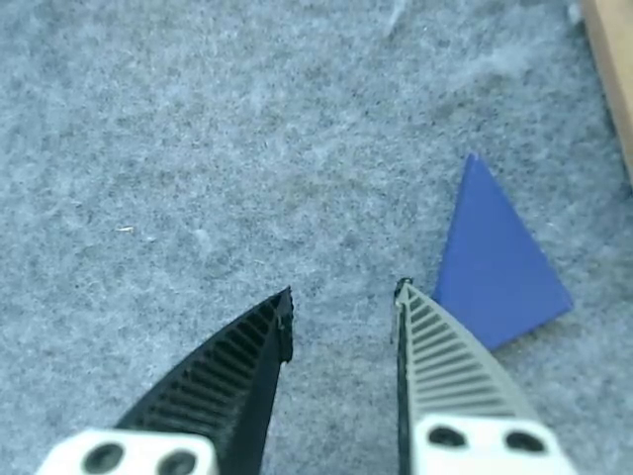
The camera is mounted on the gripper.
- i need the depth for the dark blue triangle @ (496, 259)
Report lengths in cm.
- 11.3 cm
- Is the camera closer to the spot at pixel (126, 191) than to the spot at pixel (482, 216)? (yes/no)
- no
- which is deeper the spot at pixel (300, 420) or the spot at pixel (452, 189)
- the spot at pixel (300, 420)
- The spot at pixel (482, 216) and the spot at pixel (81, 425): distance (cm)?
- 15.0 cm
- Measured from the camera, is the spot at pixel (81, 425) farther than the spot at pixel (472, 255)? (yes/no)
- yes
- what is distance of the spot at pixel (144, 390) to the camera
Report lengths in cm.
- 15.1 cm
